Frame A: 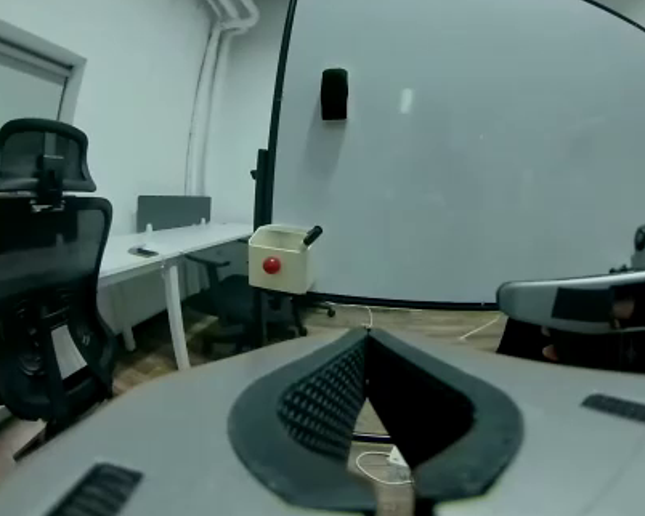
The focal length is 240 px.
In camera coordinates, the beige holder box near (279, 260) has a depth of 17 inches.
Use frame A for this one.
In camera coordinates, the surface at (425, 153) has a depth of 17 inches.
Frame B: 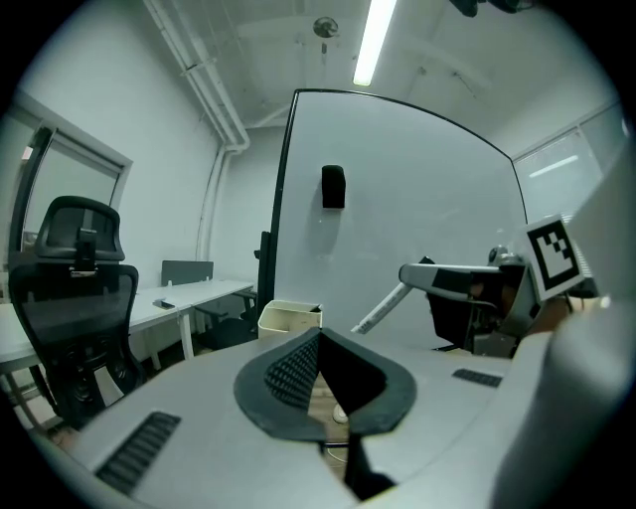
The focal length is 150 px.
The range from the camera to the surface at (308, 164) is 14 inches.
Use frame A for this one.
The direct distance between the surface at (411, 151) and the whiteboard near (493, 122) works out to 8 inches.
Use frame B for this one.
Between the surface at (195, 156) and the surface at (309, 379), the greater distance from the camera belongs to the surface at (195, 156).
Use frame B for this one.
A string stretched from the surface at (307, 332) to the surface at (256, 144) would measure 110 inches.
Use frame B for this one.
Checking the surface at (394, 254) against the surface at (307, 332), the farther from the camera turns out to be the surface at (394, 254).
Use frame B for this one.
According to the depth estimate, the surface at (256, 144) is 78 inches from the camera.
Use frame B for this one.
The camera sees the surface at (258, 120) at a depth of 71 inches.
